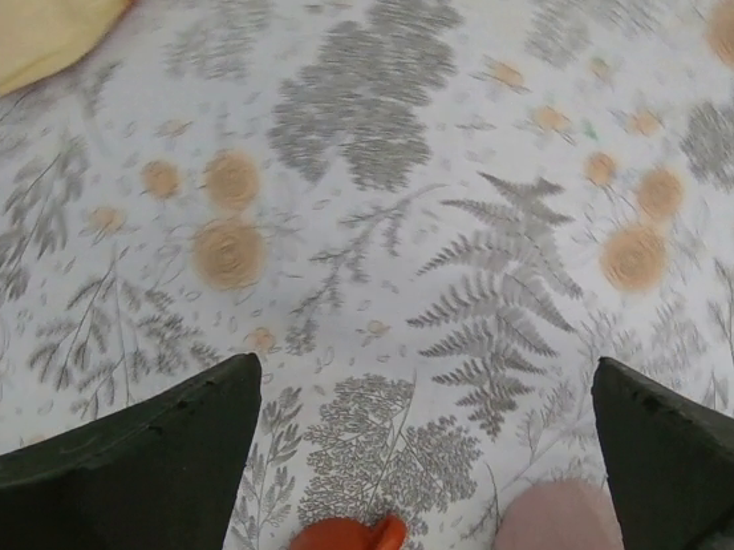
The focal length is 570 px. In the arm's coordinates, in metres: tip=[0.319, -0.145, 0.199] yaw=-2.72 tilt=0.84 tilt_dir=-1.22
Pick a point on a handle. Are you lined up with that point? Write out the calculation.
Handle: at (388, 538)
Spot straight below the gripper: (403, 318)
Gap right in the picture: about -0.009 m
Gap up in the picture: about -0.123 m
Picture right, in the arm's axes = (cos(yaw), sin(yaw)) = (cos(-2.72), sin(-2.72)) = (-0.912, -0.409)
Picture up, in the arm's axes = (-sin(yaw), cos(yaw)) = (0.409, -0.912)
Move = gap right * picture right + gap up * picture up = -0.009 * (-0.912, -0.409) + (-0.123) * (0.409, -0.912) = (-0.042, 0.116) m
Target = tip + move = (0.319, -0.145) + (-0.042, 0.116) = (0.277, -0.029) m
Length of the move = sqrt((-0.042)^2 + 0.116^2) = 0.123 m
Lined up (within 0.02 m)? 0.123 >= 0.02, so no
